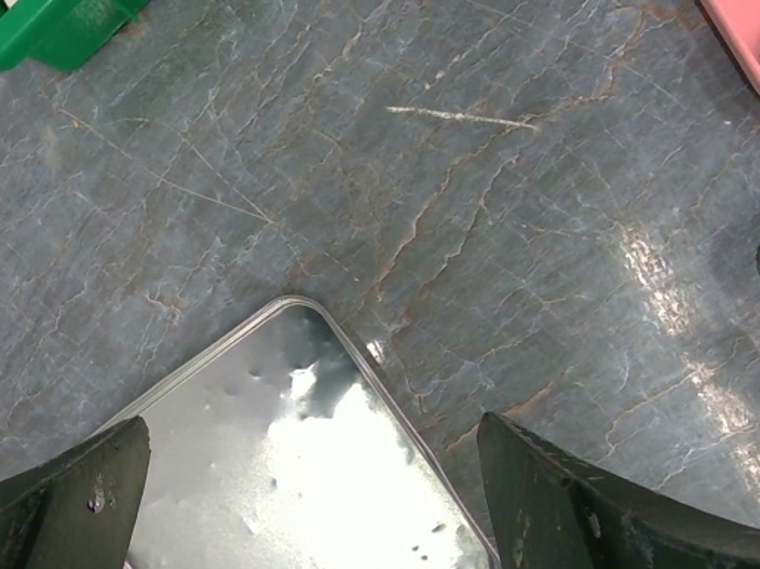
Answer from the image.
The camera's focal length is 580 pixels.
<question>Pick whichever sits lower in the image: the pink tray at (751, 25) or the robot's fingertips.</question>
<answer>the robot's fingertips</answer>
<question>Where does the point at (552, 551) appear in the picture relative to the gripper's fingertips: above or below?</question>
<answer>below</answer>
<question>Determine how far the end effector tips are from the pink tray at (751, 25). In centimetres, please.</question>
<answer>roughly 24.5 cm</answer>
